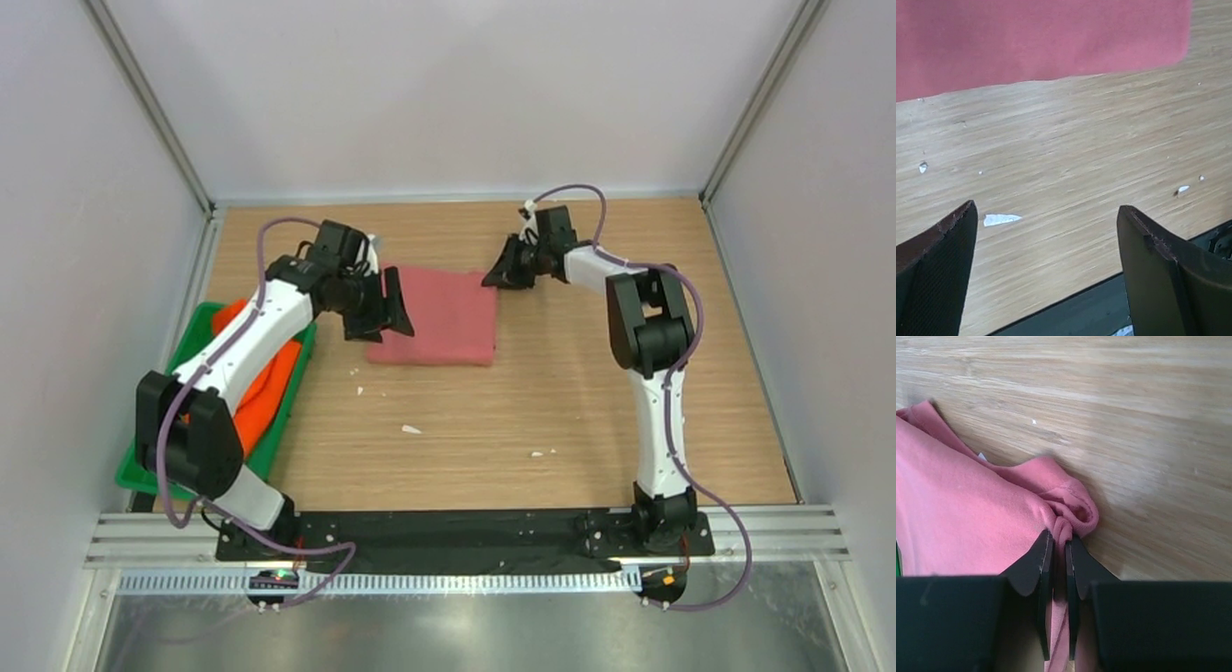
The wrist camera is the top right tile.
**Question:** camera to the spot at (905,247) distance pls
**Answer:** 9.7 centimeters

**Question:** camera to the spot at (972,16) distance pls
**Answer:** 22.7 centimeters

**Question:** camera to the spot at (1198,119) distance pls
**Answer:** 39.0 centimeters

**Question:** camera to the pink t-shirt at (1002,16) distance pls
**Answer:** 23.4 centimeters

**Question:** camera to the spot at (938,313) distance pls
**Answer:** 9.7 centimeters

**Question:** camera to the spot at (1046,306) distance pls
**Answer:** 41.0 centimeters

